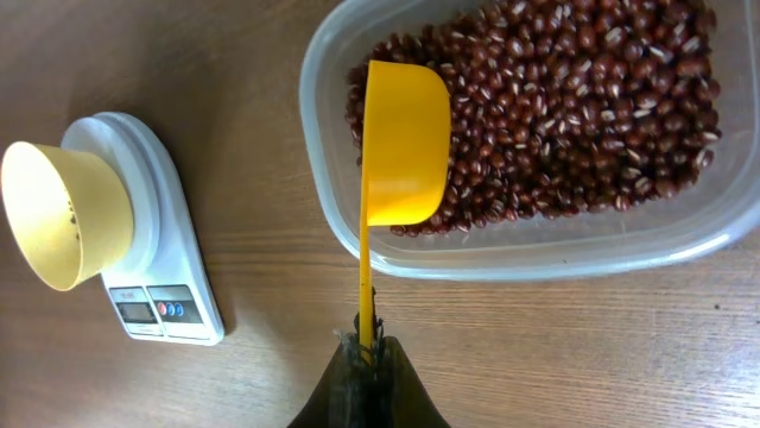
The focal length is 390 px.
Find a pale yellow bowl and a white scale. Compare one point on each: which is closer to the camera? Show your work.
Pale yellow bowl: pixel (69, 189), depth ≈ 27.3 cm
White scale: pixel (157, 283), depth ≈ 35.2 cm
Compare the depths: 27.3 < 35.2
Closer: pale yellow bowl
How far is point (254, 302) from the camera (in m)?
0.33
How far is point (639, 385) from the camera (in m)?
0.20
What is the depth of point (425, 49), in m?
0.17
